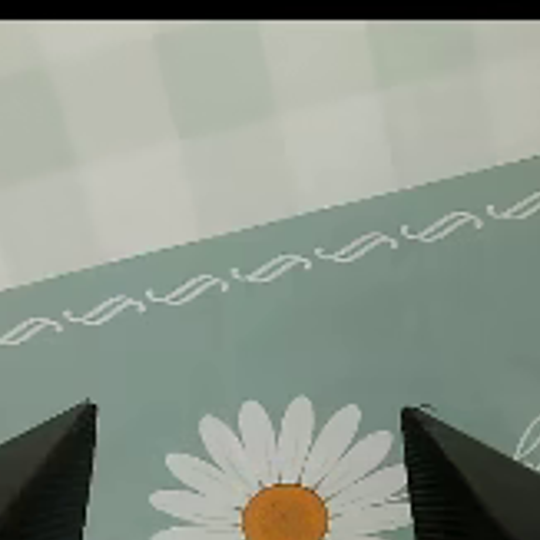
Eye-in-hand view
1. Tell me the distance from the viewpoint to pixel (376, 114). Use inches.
12.0 inches
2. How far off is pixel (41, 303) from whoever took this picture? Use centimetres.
31.5 centimetres
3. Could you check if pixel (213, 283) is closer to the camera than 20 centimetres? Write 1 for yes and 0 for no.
0
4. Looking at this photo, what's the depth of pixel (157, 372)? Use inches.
12.7 inches
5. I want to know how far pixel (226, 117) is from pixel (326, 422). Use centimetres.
13.1 centimetres
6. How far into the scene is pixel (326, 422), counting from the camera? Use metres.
0.333 metres
